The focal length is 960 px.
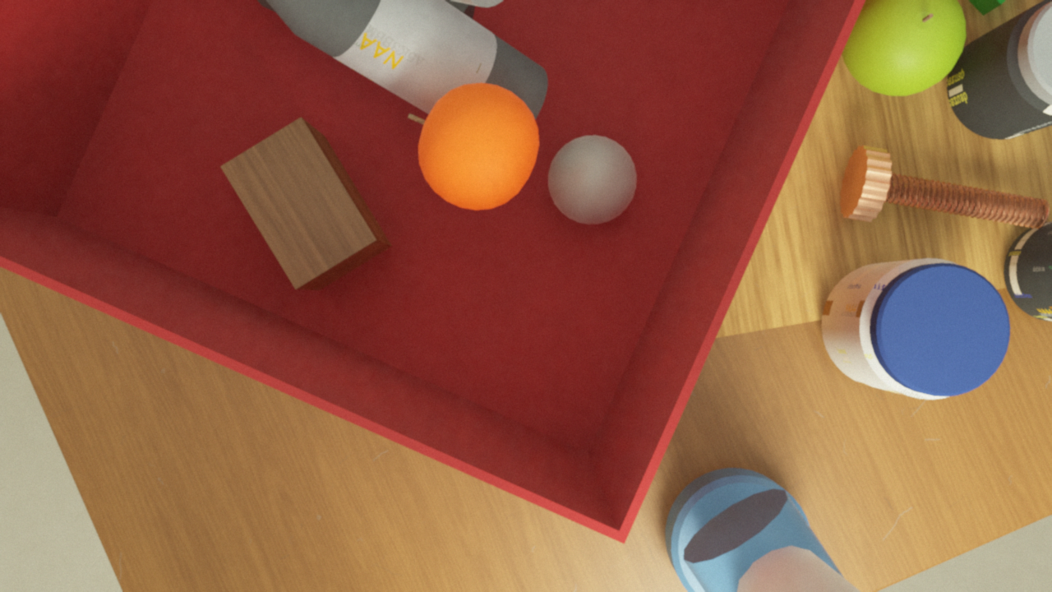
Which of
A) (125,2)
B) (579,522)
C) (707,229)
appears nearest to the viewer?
(579,522)

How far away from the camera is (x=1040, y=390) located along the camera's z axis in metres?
0.648

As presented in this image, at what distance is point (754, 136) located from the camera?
21.22 inches

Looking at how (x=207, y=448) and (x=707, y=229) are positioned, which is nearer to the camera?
(x=707, y=229)

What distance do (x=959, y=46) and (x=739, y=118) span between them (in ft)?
0.453

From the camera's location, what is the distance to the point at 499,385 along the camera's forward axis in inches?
25.41

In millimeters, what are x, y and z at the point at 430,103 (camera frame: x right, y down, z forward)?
(-55, -111, 551)

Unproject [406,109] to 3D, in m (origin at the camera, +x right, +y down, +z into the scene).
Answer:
(-0.081, -0.125, 0.646)

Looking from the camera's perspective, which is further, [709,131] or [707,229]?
[709,131]

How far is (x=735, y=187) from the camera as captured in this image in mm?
525

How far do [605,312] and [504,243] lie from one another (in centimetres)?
8.2

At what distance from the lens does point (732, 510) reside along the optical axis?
1.862 ft

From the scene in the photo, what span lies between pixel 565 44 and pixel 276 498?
14.30 inches

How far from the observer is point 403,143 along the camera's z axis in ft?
2.119

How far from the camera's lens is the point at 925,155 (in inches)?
25.51

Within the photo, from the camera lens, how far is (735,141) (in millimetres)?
605

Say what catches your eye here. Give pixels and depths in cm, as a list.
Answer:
- bolt [882,186]: 60.0 cm
- ball [592,179]: 59.0 cm

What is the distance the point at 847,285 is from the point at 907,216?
7.6cm
